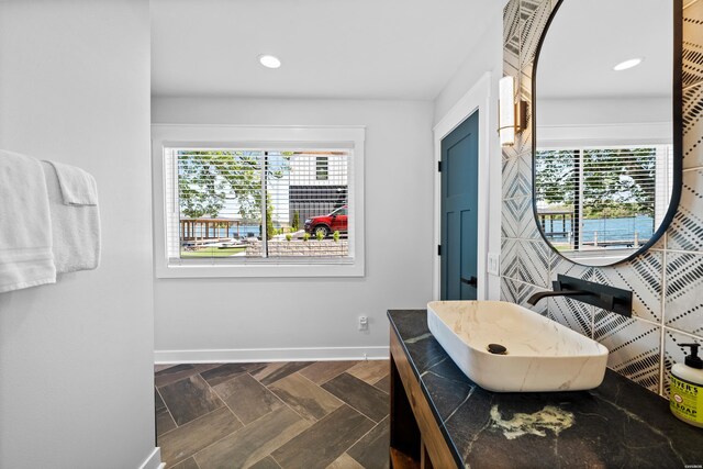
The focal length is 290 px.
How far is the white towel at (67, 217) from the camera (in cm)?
92.5
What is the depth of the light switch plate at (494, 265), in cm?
162.5
